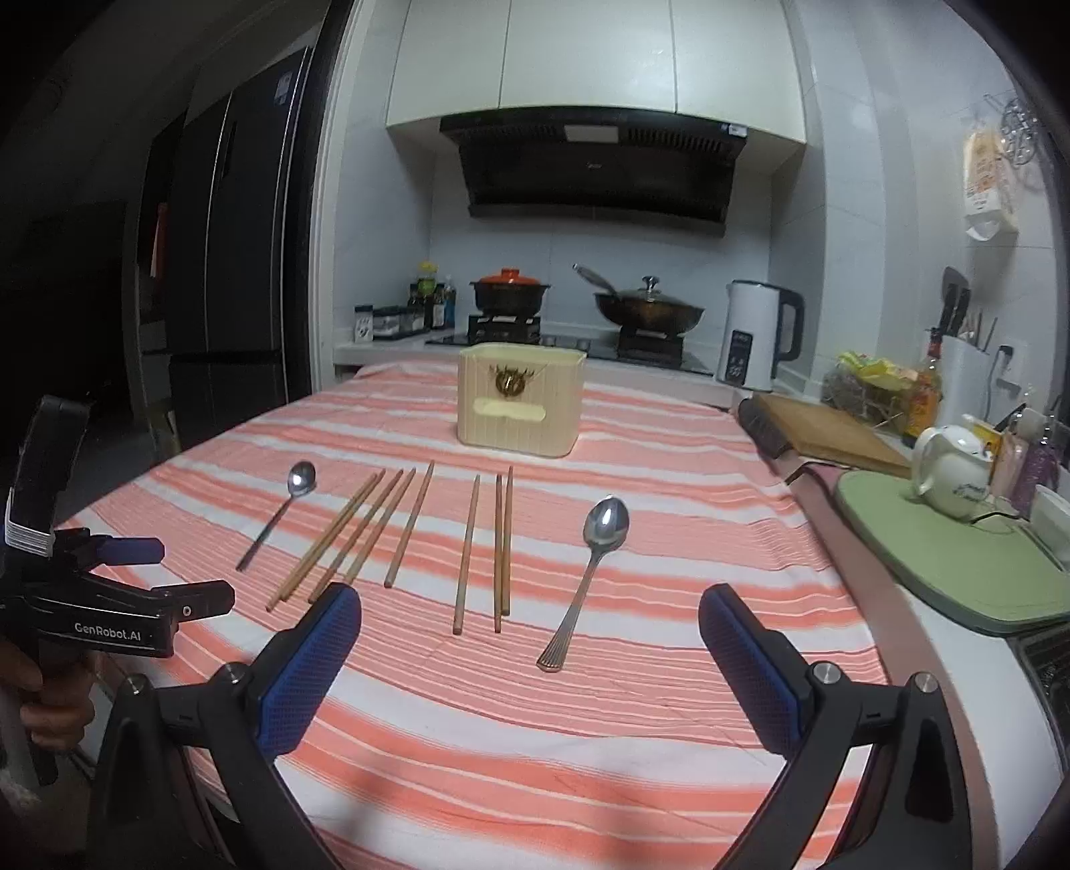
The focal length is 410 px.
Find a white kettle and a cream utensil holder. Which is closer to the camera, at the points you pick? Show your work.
White kettle: pixel (752, 351), depth ≈ 77.0 cm
Cream utensil holder: pixel (518, 394), depth ≈ 51.8 cm
Compare the depths: 51.8 < 77.0
Answer: cream utensil holder
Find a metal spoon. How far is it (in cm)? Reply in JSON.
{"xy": [607, 520], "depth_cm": 36.6}
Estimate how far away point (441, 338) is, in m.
1.126
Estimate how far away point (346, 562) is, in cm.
31.1
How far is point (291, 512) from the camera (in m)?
0.369
